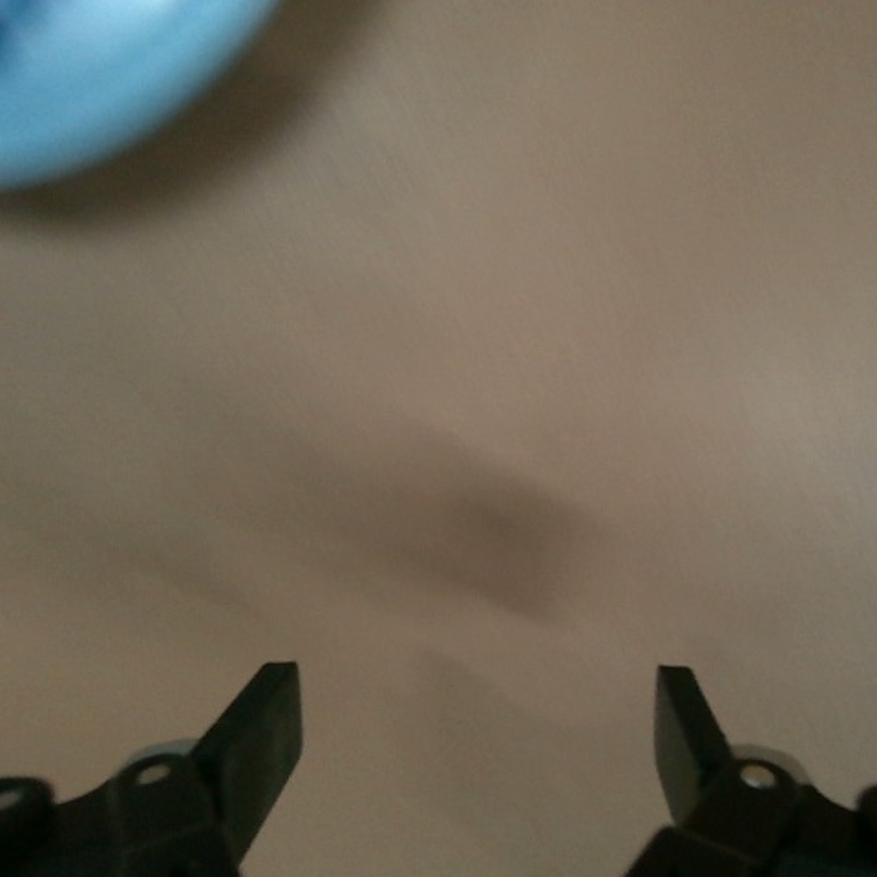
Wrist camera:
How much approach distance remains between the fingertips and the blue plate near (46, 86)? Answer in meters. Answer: about 0.012 m
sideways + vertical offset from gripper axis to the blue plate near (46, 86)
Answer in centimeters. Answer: left 10.1 cm and up 14.6 cm
